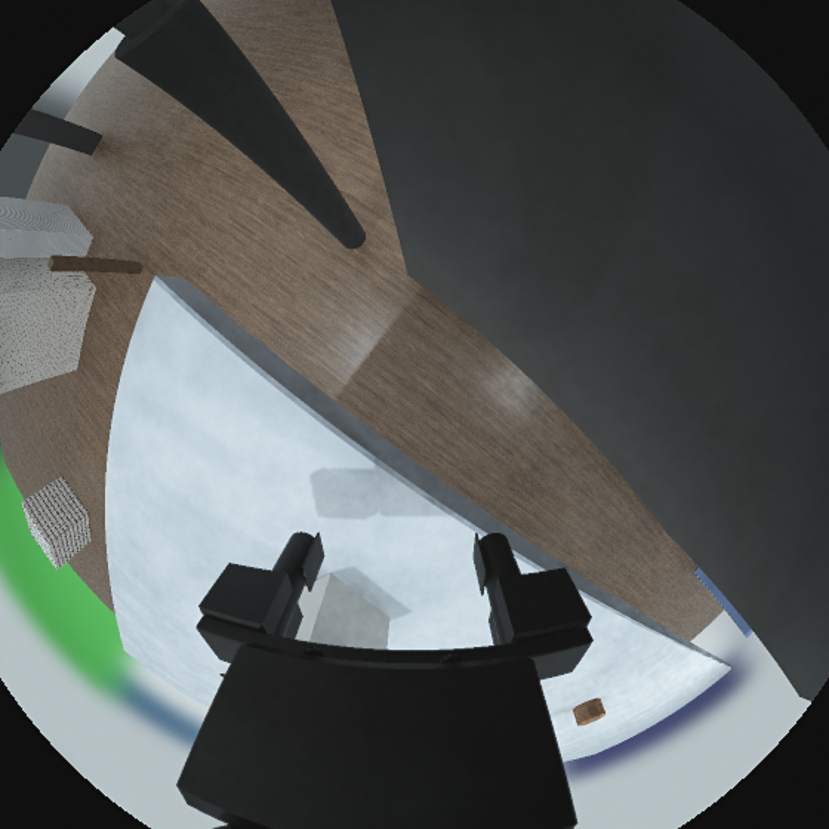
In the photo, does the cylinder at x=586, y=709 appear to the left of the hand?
No.

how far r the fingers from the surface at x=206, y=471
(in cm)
11 centimeters.

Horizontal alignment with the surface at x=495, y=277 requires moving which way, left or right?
Right.

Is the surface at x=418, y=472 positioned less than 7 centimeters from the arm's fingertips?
Yes.

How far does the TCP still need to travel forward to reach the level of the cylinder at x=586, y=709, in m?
0.02 meters.

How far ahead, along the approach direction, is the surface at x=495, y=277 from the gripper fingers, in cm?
29 centimeters.

